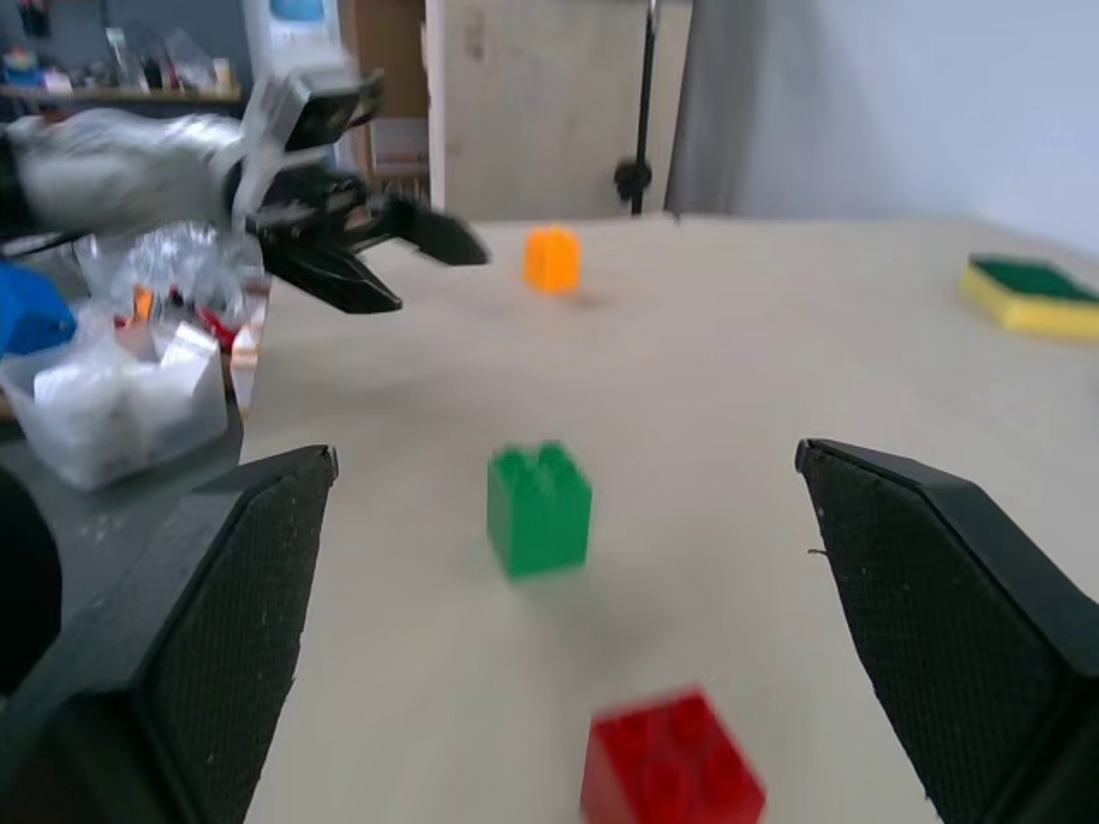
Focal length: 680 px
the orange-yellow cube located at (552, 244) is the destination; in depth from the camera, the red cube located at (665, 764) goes farther
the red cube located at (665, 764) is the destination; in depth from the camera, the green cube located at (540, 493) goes closer
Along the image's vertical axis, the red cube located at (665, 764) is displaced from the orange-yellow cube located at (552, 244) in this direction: down.
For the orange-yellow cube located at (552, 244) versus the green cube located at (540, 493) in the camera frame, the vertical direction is up.
